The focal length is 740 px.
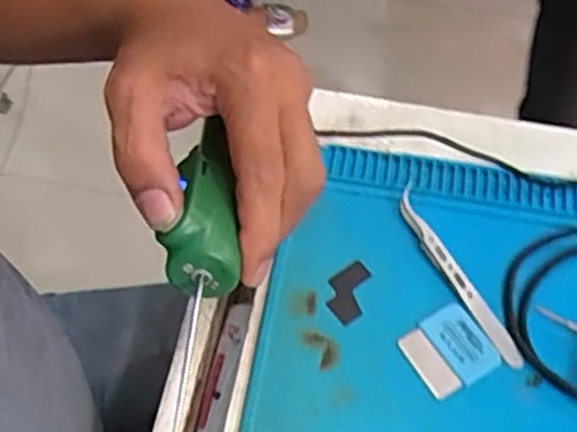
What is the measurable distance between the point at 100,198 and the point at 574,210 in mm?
1095

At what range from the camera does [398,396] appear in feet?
1.216

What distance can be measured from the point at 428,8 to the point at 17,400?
4.759 ft

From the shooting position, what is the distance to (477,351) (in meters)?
0.379

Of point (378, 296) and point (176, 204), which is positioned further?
point (378, 296)

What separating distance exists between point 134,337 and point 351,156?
0.228 metres

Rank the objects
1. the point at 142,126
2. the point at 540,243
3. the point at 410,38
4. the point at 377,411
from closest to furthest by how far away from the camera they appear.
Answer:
the point at 142,126 → the point at 377,411 → the point at 540,243 → the point at 410,38

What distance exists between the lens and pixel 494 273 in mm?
404

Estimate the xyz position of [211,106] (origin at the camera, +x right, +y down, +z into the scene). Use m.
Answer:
(-0.035, -0.051, 0.342)

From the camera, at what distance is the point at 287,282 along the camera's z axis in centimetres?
40.3

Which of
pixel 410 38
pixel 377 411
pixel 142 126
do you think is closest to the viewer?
pixel 142 126

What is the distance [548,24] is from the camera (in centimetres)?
109.3

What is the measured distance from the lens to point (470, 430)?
1.189 ft

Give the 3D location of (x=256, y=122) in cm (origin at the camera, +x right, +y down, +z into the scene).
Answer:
(-1.4, -4.1, 32.7)

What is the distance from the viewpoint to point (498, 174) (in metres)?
0.439

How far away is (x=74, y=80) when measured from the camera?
1.368 meters

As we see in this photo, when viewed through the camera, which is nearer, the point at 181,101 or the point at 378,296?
the point at 181,101

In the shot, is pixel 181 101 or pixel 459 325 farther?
pixel 459 325

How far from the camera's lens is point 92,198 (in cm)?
139.2

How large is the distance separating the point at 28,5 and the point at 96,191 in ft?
3.310

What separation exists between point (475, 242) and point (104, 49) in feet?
0.752

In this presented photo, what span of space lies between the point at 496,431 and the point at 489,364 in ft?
0.109

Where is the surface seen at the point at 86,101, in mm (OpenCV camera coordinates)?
(-375, -213, 1373)
